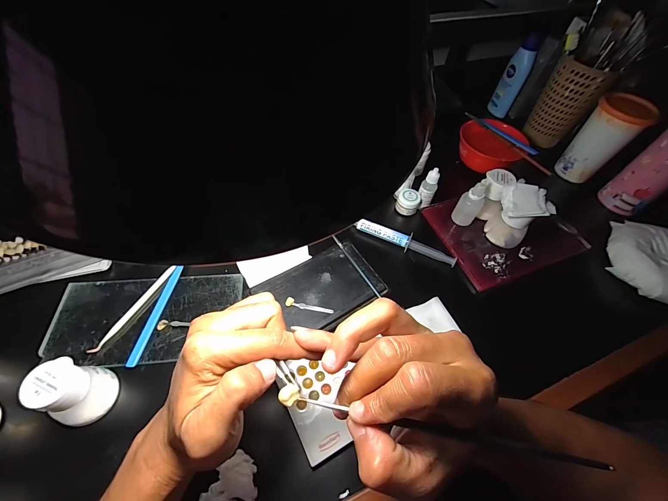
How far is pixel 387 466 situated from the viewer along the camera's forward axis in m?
0.15

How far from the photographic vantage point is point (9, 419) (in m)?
0.28

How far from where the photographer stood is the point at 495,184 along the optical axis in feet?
1.33

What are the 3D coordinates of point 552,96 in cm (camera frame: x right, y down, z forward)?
(37.8, -26.6, 51.9)

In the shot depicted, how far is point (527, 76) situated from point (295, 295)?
598 millimetres

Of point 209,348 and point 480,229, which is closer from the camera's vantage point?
point 209,348

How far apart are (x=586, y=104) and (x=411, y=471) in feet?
2.04

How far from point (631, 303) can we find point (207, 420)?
548 millimetres

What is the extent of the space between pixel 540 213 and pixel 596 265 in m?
0.17

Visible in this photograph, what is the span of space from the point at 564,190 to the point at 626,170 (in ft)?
0.27

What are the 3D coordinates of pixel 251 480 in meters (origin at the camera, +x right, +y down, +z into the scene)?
(-0.069, 0.192, 0.251)

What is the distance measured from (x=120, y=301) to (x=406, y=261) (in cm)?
35.6

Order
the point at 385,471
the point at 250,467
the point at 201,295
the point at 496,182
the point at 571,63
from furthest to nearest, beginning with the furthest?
the point at 571,63 → the point at 496,182 → the point at 201,295 → the point at 250,467 → the point at 385,471

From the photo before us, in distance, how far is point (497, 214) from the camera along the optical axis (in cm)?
41.7

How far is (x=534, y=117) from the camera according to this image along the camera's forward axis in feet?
1.83

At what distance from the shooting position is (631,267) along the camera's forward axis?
390mm

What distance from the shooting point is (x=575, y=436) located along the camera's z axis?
0.25 m

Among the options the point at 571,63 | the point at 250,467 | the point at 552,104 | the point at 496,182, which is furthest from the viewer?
the point at 552,104

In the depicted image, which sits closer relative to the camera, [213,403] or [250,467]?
[213,403]

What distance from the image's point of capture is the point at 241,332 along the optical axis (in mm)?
192

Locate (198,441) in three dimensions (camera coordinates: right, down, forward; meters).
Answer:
(-0.074, 0.104, 0.162)

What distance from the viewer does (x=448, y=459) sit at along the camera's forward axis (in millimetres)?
166

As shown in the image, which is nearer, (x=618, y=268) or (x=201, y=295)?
(x=201, y=295)
